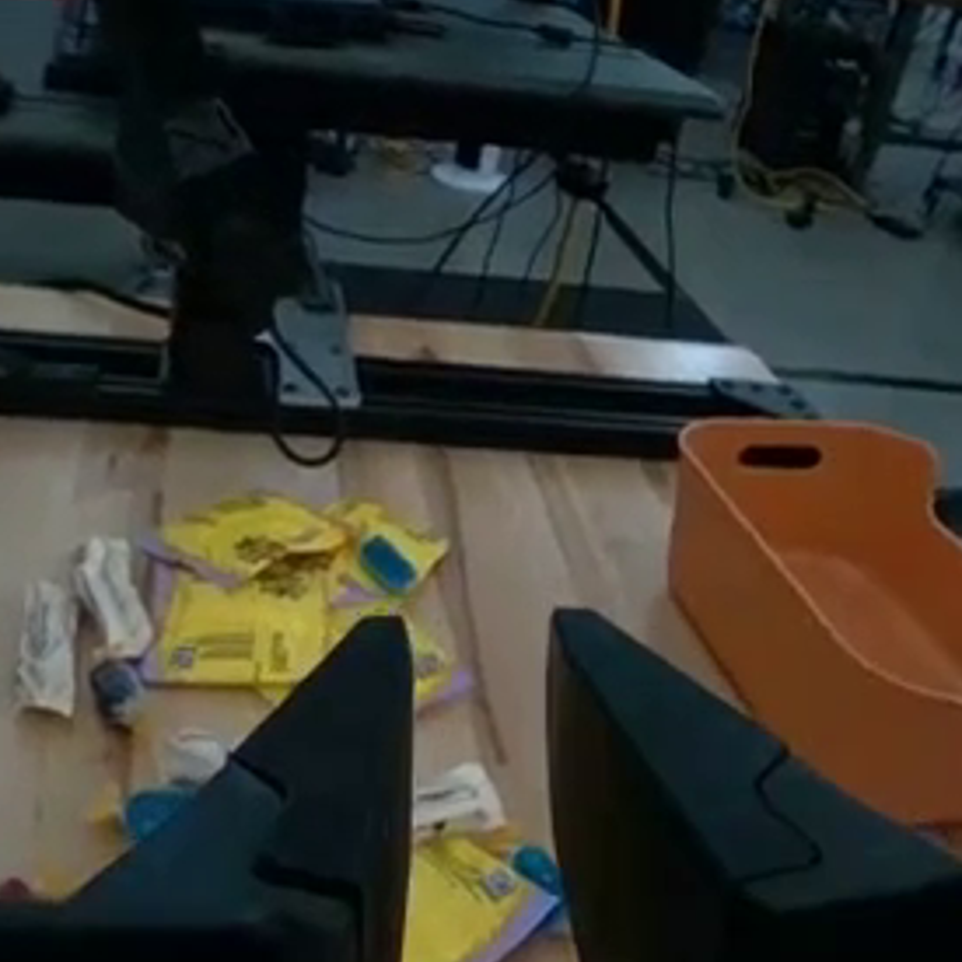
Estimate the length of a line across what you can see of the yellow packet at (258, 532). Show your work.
Physical size ≈ 7.6 cm
Endpoints: (176, 558), (320, 514)
Apparent size = √((320 − 176)² + (558 − 514)²) = 151 px
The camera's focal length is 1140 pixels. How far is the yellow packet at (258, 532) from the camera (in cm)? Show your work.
Distance = focal length × physical size ÷ apparent size = 1140 × 7.6 ÷ 151 = 57.4 cm
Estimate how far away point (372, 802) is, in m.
0.071
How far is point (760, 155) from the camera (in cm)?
467.6
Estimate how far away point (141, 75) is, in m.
0.543
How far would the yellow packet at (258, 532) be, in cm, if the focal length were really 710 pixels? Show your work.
Distance = focal length × physical size ÷ apparent size = 710 × 7.6 ÷ 151 = 35.7 cm
